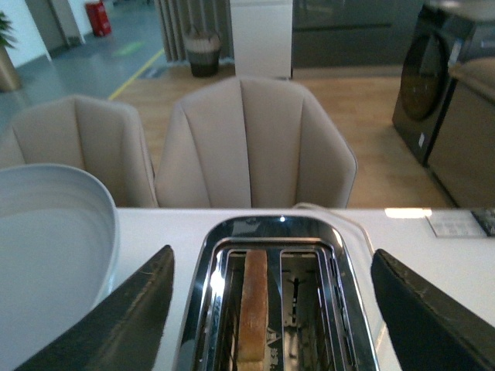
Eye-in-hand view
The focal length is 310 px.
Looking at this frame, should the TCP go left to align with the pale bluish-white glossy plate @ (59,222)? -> yes
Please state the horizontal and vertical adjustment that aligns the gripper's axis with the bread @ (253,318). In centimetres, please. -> left by 0.4 centimetres, down by 12.9 centimetres
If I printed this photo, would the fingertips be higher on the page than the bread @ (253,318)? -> yes
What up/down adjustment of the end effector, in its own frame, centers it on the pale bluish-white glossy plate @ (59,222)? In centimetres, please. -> down by 5.9 centimetres
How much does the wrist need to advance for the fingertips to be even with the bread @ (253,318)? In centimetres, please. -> 7.4 centimetres
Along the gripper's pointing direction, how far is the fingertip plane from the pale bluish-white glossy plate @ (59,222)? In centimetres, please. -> 9.9 centimetres
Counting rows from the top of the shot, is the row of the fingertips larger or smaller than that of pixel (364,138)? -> larger
